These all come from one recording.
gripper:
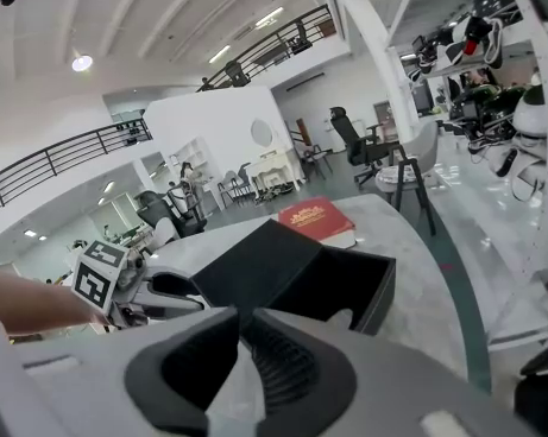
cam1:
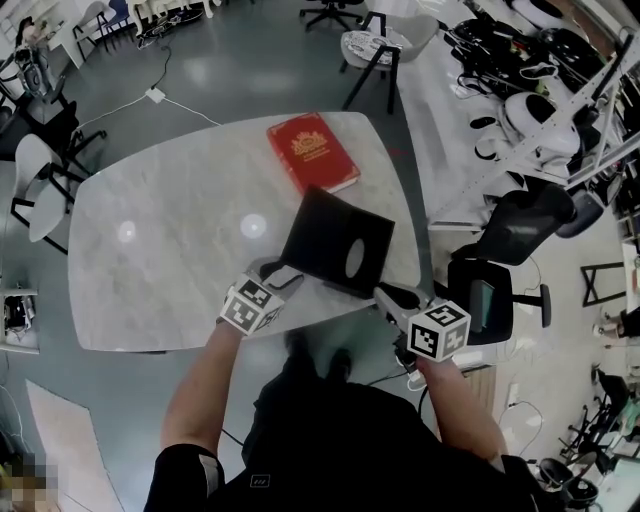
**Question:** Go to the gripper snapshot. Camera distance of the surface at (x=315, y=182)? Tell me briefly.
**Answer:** 3.59 m.

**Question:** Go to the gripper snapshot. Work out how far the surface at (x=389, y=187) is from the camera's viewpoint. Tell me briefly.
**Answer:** I'd estimate 1.26 m.

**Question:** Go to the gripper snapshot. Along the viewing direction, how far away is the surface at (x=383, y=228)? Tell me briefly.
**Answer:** Its depth is about 0.44 m.

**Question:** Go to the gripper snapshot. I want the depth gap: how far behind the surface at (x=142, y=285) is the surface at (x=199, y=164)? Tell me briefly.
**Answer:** Just about 4.29 m.

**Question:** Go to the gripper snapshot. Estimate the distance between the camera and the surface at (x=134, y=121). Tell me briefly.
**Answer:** 4.34 m, roughly.

